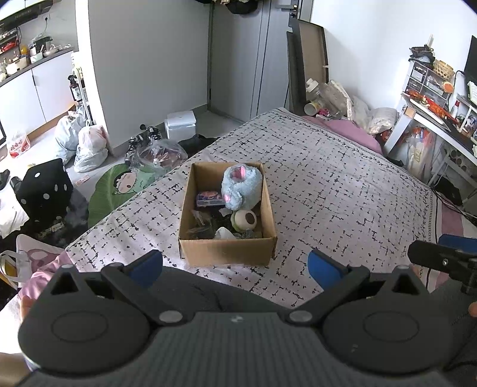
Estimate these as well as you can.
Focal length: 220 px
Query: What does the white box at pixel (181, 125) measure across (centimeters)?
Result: 20.6 cm wide.
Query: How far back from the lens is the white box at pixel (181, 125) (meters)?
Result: It's roughly 1.374 m from the lens.
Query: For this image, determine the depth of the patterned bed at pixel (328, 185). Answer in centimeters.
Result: Maybe 57.0 cm.
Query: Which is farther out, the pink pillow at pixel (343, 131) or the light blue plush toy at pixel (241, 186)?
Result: The pink pillow is further away.
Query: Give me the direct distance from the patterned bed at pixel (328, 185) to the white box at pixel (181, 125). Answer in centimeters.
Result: ~110.4 cm
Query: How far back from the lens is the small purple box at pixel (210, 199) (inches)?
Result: Depth: 18.4 in.
